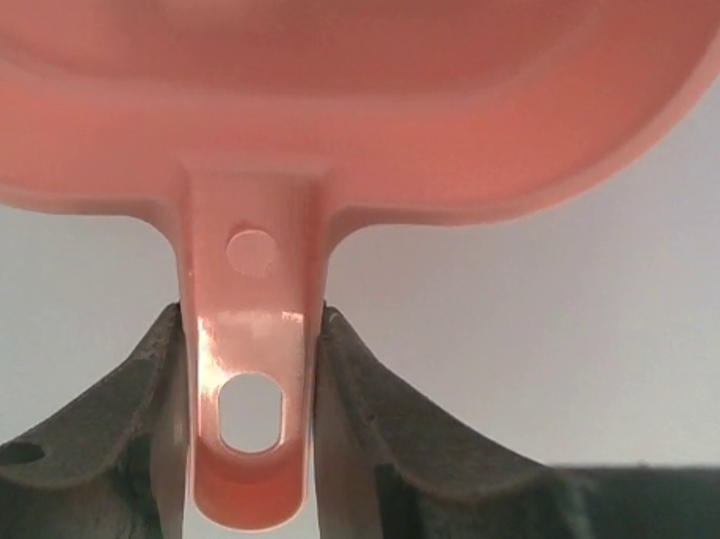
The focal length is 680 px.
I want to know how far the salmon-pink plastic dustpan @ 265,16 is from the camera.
12 centimeters.
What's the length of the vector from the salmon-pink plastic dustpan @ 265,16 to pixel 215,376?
Somewhere around 7 centimeters.
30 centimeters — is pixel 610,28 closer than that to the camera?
yes
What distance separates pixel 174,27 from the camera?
Around 12 centimeters.
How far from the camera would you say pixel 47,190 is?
10 centimeters or so.
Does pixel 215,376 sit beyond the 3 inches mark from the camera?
yes
